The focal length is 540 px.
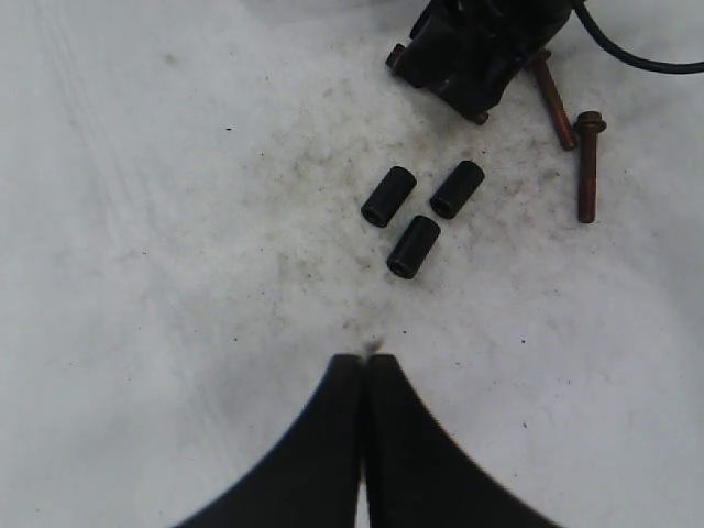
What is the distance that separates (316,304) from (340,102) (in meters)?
0.12

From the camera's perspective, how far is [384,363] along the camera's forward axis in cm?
10.9

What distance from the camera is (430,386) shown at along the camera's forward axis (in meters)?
0.29

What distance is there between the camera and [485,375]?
0.30 metres

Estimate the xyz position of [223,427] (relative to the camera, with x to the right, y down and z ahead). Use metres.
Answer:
(-0.063, 0.091, 0.266)

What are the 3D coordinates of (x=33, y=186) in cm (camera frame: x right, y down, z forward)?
(-16.1, -2.7, 27.8)

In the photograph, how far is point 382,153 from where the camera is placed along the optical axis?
0.33 m

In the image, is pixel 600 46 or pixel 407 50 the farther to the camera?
pixel 600 46

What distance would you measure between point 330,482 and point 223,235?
0.770 ft

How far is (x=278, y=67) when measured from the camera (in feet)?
1.08

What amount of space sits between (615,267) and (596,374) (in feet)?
0.23

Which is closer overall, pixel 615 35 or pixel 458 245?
pixel 458 245

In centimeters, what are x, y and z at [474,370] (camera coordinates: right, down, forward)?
(6.8, 7.2, 30.2)

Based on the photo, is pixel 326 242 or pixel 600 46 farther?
pixel 600 46

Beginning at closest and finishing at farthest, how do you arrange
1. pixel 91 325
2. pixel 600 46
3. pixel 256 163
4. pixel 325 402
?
pixel 325 402, pixel 91 325, pixel 256 163, pixel 600 46

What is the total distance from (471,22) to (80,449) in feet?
0.91

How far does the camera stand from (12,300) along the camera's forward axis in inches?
10.27

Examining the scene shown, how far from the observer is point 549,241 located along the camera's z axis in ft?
1.10

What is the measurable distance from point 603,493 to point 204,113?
1.000ft

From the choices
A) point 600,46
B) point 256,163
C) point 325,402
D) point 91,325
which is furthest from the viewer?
point 600,46

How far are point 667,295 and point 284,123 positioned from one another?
0.26 meters

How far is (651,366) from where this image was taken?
0.33 m

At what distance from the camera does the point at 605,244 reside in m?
0.34
